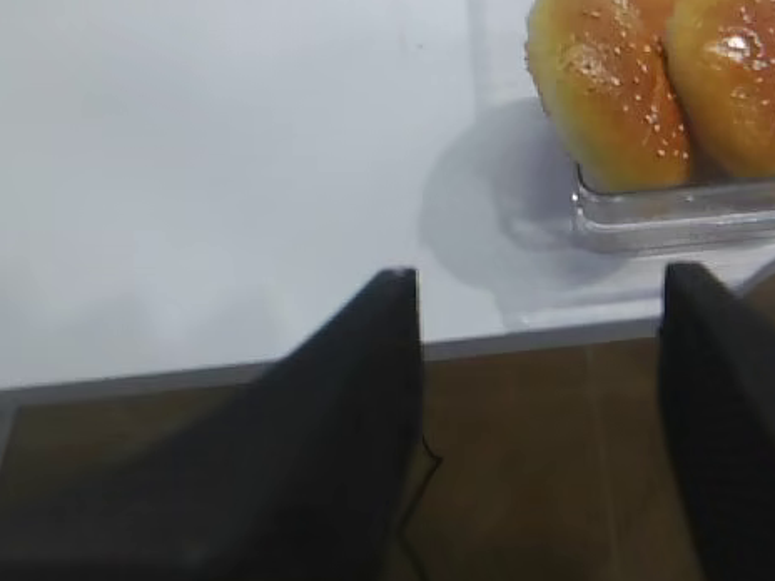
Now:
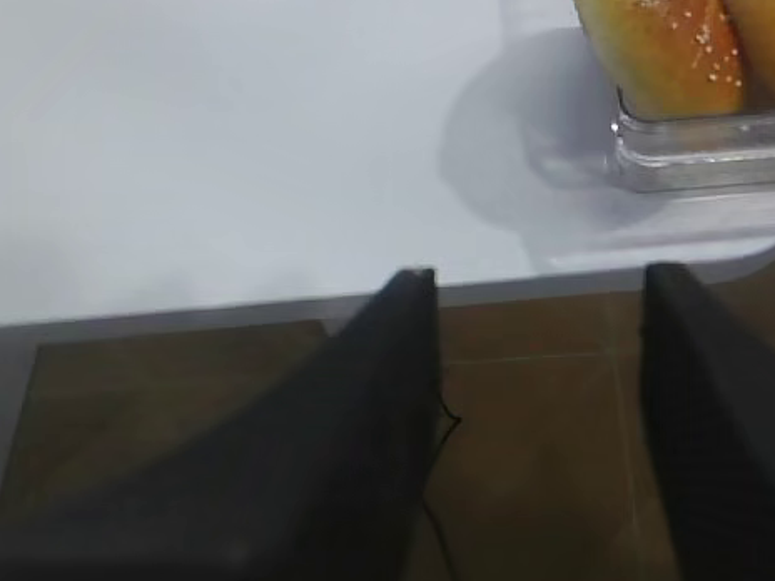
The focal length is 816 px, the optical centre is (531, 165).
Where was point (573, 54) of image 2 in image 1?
[540, 122]
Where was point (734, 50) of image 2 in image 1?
[680, 126]
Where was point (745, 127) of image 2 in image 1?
[691, 197]
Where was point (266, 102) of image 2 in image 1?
[256, 172]
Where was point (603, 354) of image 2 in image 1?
[583, 388]
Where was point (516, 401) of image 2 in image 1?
[498, 437]
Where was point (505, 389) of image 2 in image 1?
[486, 425]
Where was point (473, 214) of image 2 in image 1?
[449, 275]
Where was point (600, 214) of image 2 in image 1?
[565, 273]
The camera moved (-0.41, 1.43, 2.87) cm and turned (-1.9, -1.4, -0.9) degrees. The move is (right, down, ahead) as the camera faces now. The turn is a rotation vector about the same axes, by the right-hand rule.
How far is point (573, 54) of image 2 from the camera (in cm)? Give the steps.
Match in image 1: (540, 122)
Lens distortion: small
Without the rotation = (540, 122) rotated by (1.9, 1.4, 0.9) degrees = (561, 95)
Shift in y = 95 − 54 = 41 px
Pixels from centre = 95 − 165 = -70 px
Depth = (focal length × move down − pixels from centre × move ahead) / shift = (816 × 1.43 − (-70) × 2.87) / 41 = (1166.88 − (-200.9)) / 41 = 1367.78 / 41 = 33.4 cm
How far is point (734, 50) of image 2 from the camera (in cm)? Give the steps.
Match in image 1: (680, 126)
Lens distortion: small
Without the rotation = (680, 126) rotated by (1.9, 1.4, 0.9) degrees = (702, 101)
Shift in y = 101 − 50 = 51 px
Pixels from centre = 101 − 165 = -64 px
Depth = (focal length × move down − pixels from centre × move ahead) / shift = (816 × 1.43 − (-64) × 2.87) / 51 = (1166.88 − (-183.68)) / 51 = 1350.56 / 51 = 26.5 cm
